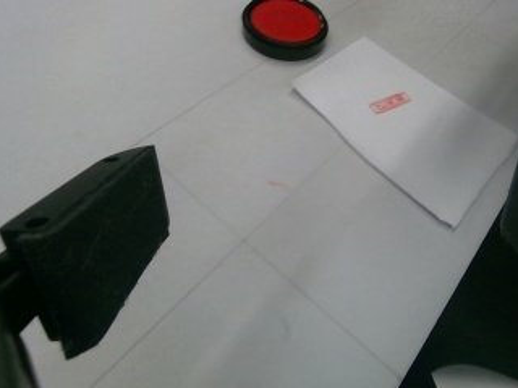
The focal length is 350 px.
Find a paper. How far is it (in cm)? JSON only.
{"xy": [421, 138], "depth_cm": 25.2}
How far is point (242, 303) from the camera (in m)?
0.178
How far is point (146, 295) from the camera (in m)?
0.172
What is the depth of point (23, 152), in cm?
19.9
